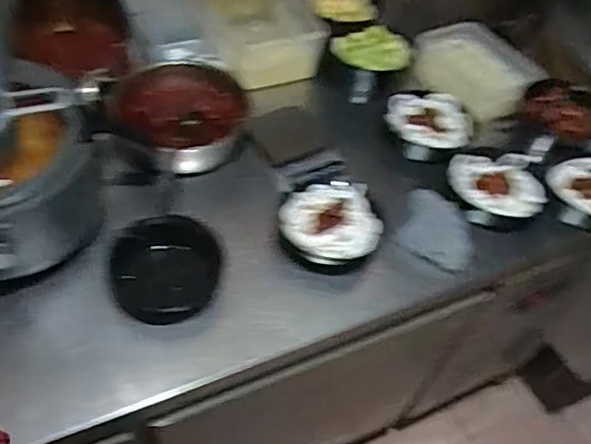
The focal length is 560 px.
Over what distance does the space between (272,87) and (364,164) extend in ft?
0.860

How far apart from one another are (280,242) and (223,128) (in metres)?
0.235

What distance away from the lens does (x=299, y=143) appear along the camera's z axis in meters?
1.028

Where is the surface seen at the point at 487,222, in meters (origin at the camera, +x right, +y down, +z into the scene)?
(0.328, 0.003, 0.995)

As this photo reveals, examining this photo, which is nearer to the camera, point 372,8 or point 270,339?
point 270,339

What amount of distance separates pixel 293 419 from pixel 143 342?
49.0 centimetres

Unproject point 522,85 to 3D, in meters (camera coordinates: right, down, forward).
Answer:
(0.440, -0.263, 1.161)

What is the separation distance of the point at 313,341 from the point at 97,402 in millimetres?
314

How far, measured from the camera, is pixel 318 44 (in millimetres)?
1135

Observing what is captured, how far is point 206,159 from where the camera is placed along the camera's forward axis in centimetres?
94.9

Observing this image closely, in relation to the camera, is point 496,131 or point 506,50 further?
point 506,50

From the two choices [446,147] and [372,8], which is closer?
[446,147]

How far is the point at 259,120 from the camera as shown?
1006 millimetres

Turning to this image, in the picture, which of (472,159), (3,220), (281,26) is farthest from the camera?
(281,26)

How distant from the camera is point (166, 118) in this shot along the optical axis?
3.309ft

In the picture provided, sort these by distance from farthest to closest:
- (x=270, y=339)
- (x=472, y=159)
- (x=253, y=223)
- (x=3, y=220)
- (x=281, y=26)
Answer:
(x=281, y=26), (x=472, y=159), (x=253, y=223), (x=270, y=339), (x=3, y=220)

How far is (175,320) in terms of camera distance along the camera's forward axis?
0.786 meters

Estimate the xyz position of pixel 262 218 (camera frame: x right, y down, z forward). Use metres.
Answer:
(-0.056, -0.006, 0.930)

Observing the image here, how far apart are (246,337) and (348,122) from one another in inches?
22.96

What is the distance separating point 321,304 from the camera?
2.795 ft

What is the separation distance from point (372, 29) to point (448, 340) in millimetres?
622

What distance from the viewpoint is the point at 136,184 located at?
0.969 meters

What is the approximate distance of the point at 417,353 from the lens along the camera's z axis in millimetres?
1068
